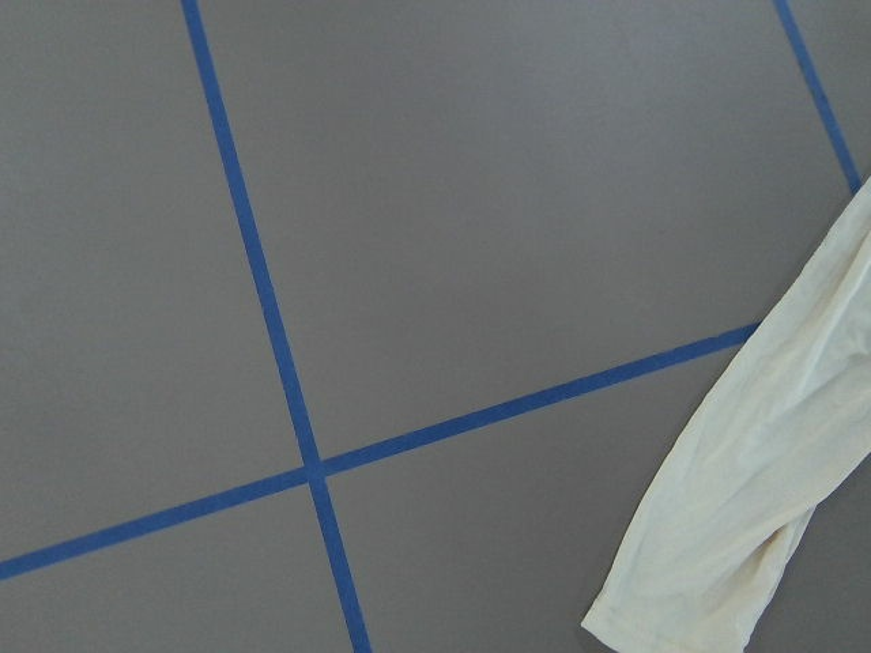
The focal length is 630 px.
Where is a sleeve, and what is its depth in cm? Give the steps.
Position in the image: (779, 431)
Endpoints: (709, 395), (842, 479)
Apparent size = sqrt((842 - 709)^2 + (479 - 395)^2) = 157 px
Real size: about 9.8 cm
Depth = focal length * real size / apparent size = 630 * 9.8 / 157 = 39.3 cm
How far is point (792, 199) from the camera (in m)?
0.429
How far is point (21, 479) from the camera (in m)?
0.367
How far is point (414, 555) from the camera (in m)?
0.375
